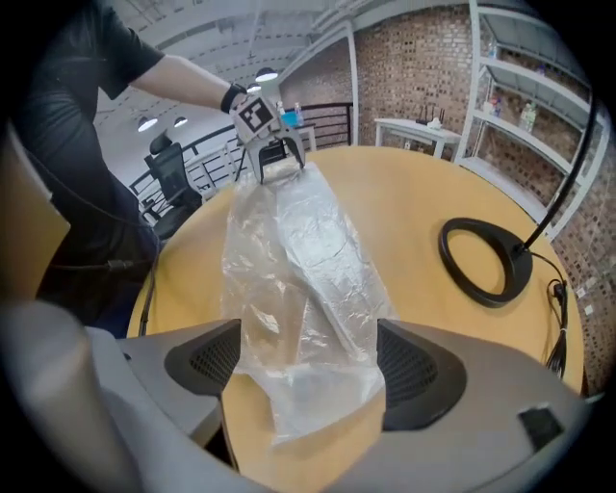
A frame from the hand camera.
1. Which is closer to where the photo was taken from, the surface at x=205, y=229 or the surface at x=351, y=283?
the surface at x=351, y=283
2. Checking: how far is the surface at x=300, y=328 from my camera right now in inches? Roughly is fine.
5in
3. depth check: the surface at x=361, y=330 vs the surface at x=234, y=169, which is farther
the surface at x=234, y=169
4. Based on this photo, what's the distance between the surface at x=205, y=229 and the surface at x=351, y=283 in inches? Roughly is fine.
12in
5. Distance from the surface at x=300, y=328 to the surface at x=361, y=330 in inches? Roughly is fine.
2in
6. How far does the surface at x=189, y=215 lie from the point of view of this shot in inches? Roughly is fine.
42in
